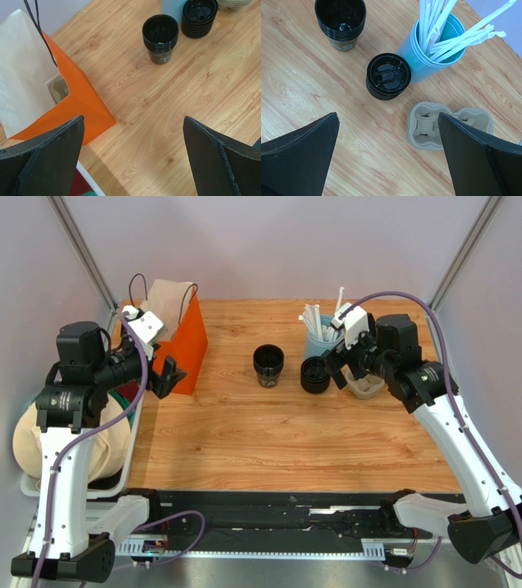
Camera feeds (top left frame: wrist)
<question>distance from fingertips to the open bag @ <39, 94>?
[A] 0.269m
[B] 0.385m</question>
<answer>B</answer>
